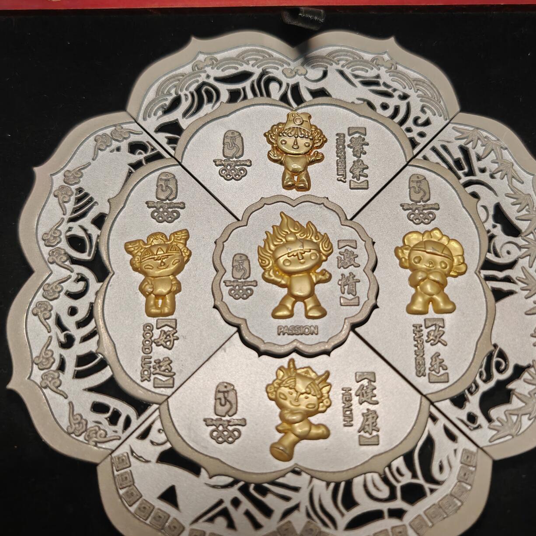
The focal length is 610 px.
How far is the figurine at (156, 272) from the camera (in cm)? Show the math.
Opposite edges: (157, 232), (157, 317)
Physical span ≈ 2.9 cm
Span in pixels = 317 - 232 = 85 px
Depth = focal length × physical span / span in pixels = 610 × 2.9 / 85 = 20.8 cm
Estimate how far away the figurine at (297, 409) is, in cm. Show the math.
Opposite edges: (290, 359), (289, 461)
Physical span ≈ 3.2 cm
Span in pixels = √((290 - 289)² + (461 - 359)²) = 102 px
Depth = focal length × physical span / span in pixels = 610 × 3.2 / 102 = 19.1 cm
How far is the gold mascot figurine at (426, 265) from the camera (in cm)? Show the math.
Opposite edges: (436, 227), (436, 313)
Physical span ≈ 2.9 cm
Span in pixels = 313 - 227 = 86 px
Depth = focal length × physical span / span in pixels = 610 × 2.9 / 86 = 20.6 cm
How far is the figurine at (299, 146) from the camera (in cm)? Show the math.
Opposite edges: (295, 111), (295, 190)
Physical span ≈ 2.8 cm
Span in pixels = 190 - 111 = 79 px
Depth = focal length × physical span / span in pixels = 610 × 2.8 / 79 = 21.6 cm
